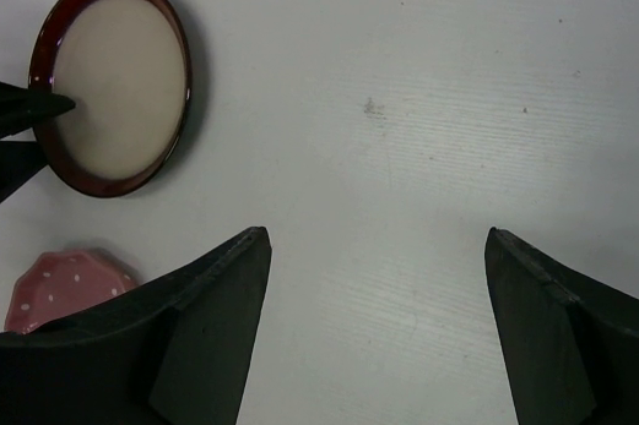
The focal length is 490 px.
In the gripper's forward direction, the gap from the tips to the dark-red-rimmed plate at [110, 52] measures thirty centimetres.
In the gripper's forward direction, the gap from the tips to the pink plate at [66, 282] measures fourteen centimetres.
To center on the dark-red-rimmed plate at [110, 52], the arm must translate left.
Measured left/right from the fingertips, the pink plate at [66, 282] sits thirty centimetres left.
